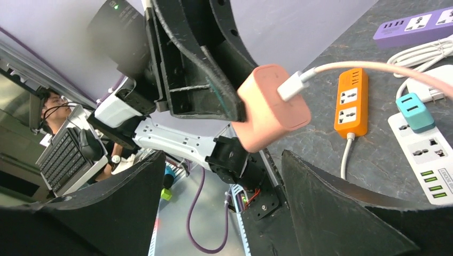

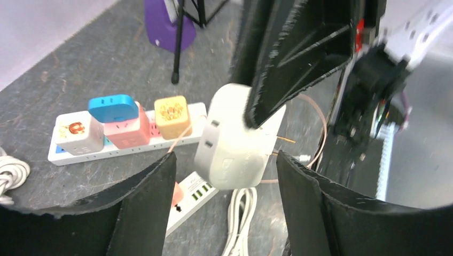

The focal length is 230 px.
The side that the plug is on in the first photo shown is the right.
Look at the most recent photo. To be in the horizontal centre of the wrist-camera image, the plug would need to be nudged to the right.
